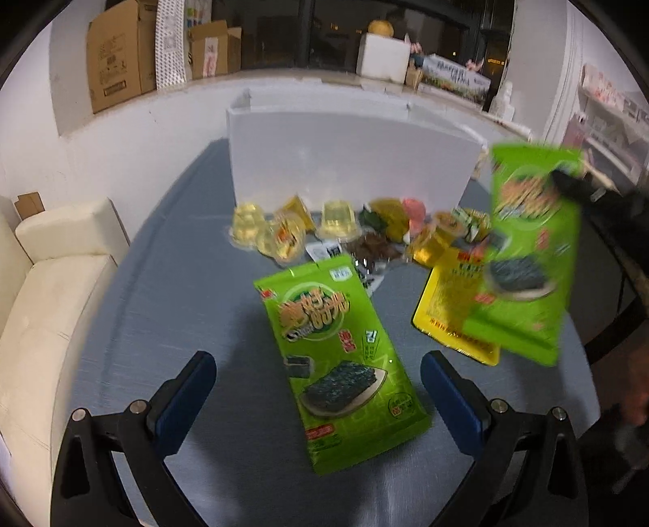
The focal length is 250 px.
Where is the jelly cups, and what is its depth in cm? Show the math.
Location: (337, 221)
Endpoints: (337, 241), (342, 200)
Span in pixels = √((342 − 337)² + (241 − 200)²) = 41 px
Actual span ≈ 4.1 cm
Depth = focal length × actual span ÷ span in pixels = 250 × 4.1 ÷ 41 = 25.0 cm
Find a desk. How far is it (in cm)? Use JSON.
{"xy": [170, 308], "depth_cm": 18.0}
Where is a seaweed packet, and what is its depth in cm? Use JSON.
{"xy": [344, 365], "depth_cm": 14.7}
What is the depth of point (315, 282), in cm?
17.9
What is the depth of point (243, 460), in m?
0.12
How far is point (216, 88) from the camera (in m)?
0.38
